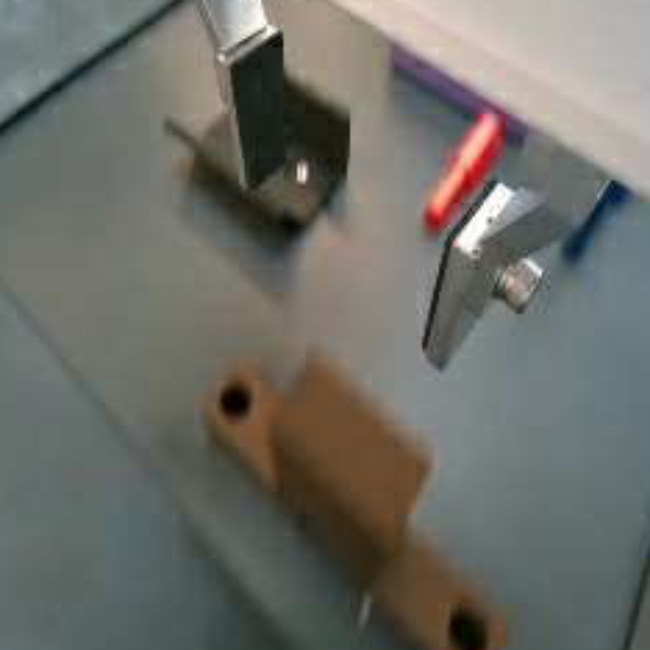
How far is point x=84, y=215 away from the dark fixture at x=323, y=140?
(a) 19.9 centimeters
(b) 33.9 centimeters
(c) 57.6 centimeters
a
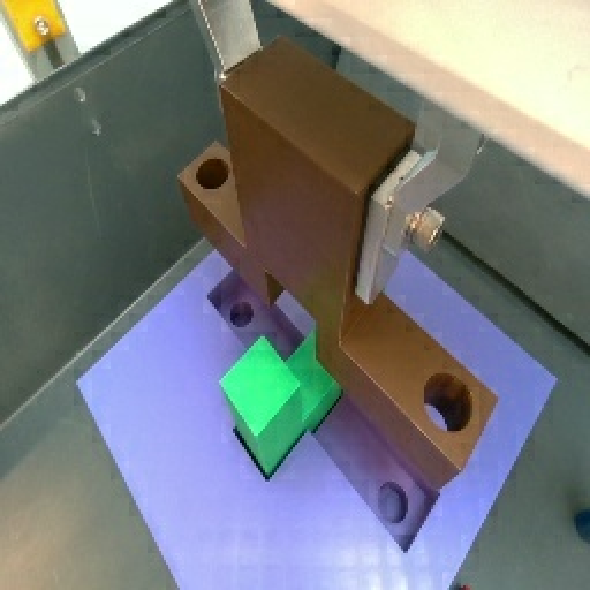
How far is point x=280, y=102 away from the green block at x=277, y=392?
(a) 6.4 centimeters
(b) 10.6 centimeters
b
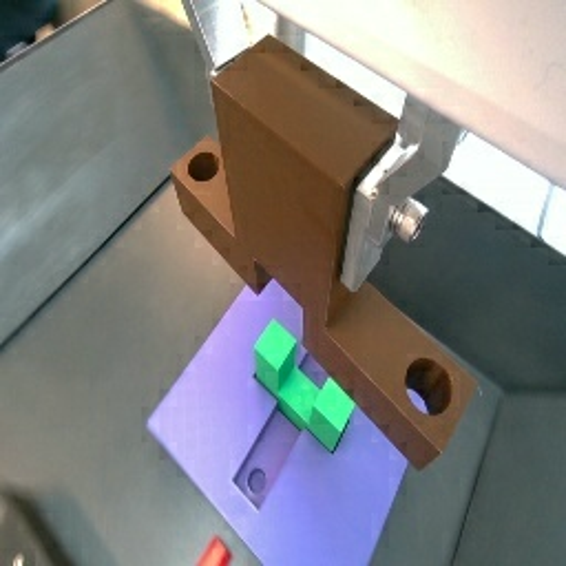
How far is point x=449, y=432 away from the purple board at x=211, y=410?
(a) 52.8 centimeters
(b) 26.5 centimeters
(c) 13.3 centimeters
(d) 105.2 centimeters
b
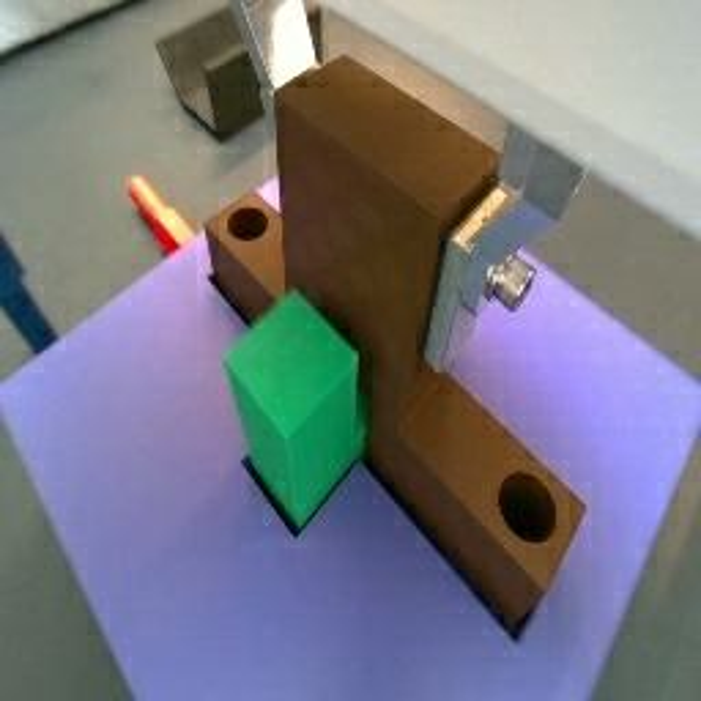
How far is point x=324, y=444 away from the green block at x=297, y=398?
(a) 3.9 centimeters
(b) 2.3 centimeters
b
